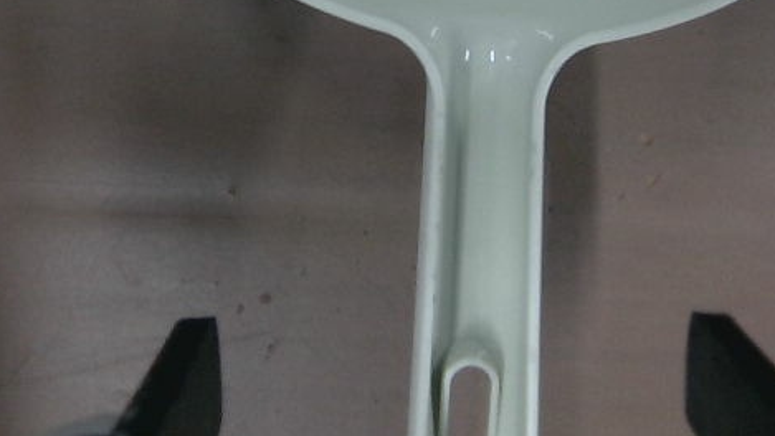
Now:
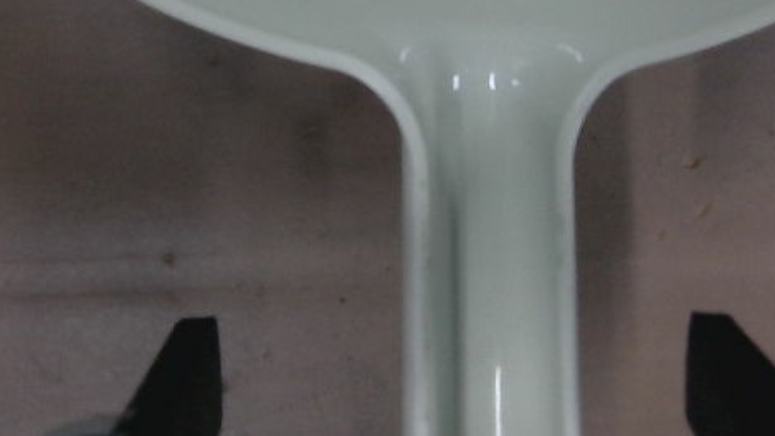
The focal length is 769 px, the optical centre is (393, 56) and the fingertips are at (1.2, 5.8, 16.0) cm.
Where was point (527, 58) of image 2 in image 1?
[517, 39]
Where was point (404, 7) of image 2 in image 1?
[431, 1]
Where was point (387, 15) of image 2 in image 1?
[419, 5]
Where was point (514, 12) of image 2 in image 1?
[511, 8]
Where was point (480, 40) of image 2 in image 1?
[485, 25]
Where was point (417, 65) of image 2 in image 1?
[441, 40]
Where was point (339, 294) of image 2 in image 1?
[363, 227]
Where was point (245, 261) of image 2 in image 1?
[292, 196]
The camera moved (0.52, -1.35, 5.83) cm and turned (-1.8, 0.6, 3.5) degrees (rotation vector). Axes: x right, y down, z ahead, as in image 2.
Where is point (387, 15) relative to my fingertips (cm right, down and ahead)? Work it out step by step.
Same point in image 1: (419, 5)
Lens distortion: small
Corrected for the turn = (419, 5) rotated by (1.8, -0.6, -3.5) degrees = (407, -21)
Disparity in y = -21 - 15 = -36 px
Pixels from centre = -21 - 56 = -77 px
Depth = (focal length * move down - pixels from centre * move ahead) / disparity = (769 * (-1.35) - (-77) * 5.83) / (-36) = (-1038.15 - (-448.91)) / (-36) = -589.24 / (-36) = 16.4 cm
Right of the camera = (x - centre x) * depth / focal length = (387 - 393) * 16.4 / 769 = -0.1 cm
Down from the camera = (y - centre y) * depth / focal length = (15 - 56) * 16.4 / 769 = -0.9 cm
Offset = (right, down, depth) - fingertips = (-0.1, -0.9, 16.4) - (1.2, 5.8, 16.0) = (-1.3, -6.7, 0.4) cm
Is that point where the fingertips would close? no
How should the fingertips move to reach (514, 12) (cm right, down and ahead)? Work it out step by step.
Same point in image 1: (511, 8)
Lens distortion: small
Corrected for the turn = (511, 8) rotated by (1.8, -0.6, -3.5) degrees = (499, -23)
Disparity in y = -23 - 12 = -35 px
Pixels from centre = -23 - 56 = -79 px
Depth = (focal length * move down - pixels from centre * move ahead) / disparity = (769 * (-1.35) - (-79) * 5.83) / (-35) = (-1038.15 - (-460.57)) / (-35) = -577.58 / (-35) = 16.5 cm
Right of the camera = (x - centre x) * depth / focal length = (514 - 393) * 16.5 / 769 = 2.6 cm
Down from the camera = (y - centre y) * depth / focal length = (12 - 56) * 16.5 / 769 = -0.9 cm
Offset = (right, down, depth) - fingertips = (2.6, -0.9, 16.5) - (1.2, 5.8, 16.0) = (1.4, -6.7, 0.5) cm
Is that point where the fingertips would close? no
